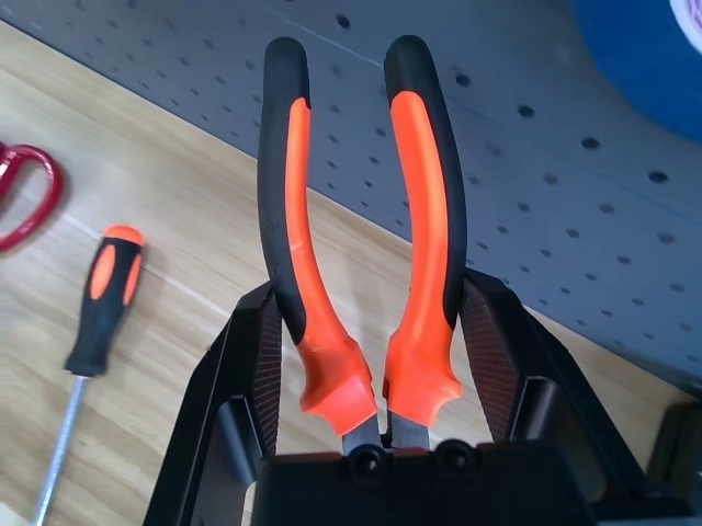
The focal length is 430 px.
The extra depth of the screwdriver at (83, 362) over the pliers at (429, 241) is 11.4 centimeters.
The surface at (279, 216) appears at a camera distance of 11.0 centimeters.
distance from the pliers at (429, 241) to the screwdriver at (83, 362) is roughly 20.7 centimeters
